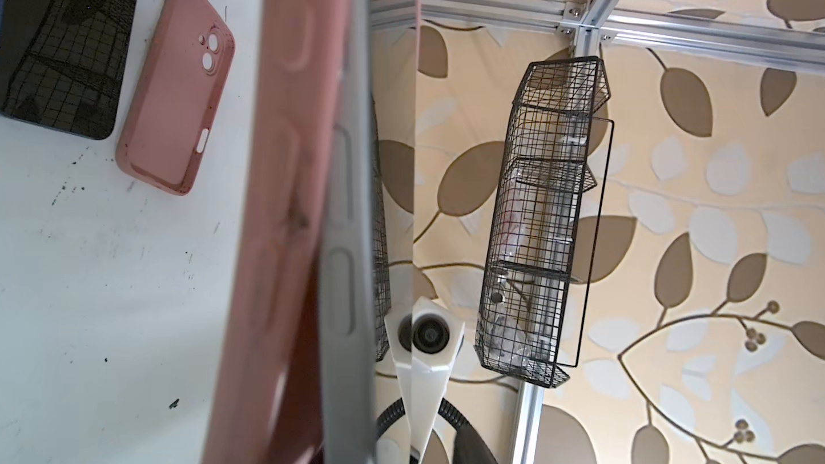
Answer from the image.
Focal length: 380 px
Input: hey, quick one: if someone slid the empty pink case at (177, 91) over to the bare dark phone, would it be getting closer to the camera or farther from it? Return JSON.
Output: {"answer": "closer"}
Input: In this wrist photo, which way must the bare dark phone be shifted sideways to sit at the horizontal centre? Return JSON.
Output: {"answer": "right"}
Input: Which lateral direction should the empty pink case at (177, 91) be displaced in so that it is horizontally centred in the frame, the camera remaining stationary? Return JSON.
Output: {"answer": "right"}
